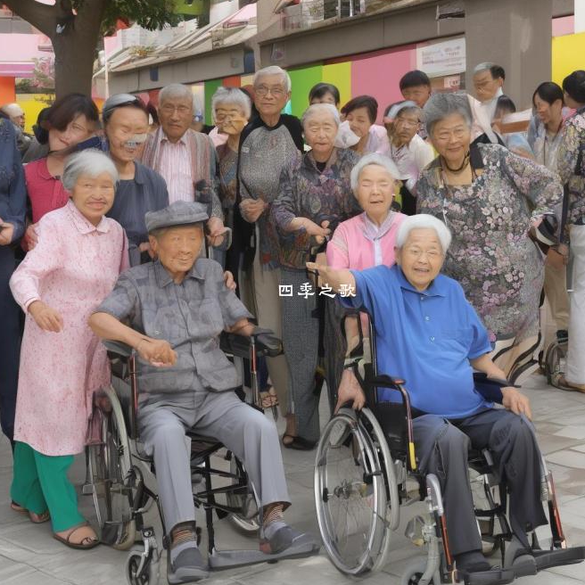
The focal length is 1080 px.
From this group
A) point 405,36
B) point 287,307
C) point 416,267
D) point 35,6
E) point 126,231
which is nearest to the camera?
point 416,267

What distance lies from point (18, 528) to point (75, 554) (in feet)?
1.40

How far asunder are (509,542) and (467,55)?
10.2 meters

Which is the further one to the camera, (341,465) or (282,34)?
(282,34)

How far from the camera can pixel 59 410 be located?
4055 mm

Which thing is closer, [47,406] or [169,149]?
[47,406]

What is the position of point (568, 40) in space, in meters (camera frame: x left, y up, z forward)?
(-3.00, 2.74, 11.79)

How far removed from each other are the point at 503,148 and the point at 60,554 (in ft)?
8.04

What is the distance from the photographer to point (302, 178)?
199 inches

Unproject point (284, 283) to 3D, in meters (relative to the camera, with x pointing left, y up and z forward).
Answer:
(0.04, 0.05, 5.28)

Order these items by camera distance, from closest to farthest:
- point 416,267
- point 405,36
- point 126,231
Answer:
point 416,267
point 126,231
point 405,36

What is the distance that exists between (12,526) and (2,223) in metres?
1.21

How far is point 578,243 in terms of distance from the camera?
6278 mm

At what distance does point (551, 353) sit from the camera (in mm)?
6635

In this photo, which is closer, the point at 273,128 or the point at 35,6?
the point at 273,128

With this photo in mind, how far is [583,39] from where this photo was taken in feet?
37.6

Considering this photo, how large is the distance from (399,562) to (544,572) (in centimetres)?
49

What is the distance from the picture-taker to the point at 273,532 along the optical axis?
3.55 m

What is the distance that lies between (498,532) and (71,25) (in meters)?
5.92

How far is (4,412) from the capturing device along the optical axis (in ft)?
15.4

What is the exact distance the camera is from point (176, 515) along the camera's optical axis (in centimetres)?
348

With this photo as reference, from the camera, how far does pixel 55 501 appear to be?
161 inches

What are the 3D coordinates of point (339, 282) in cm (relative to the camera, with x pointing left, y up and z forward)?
(-16, 3, 368)
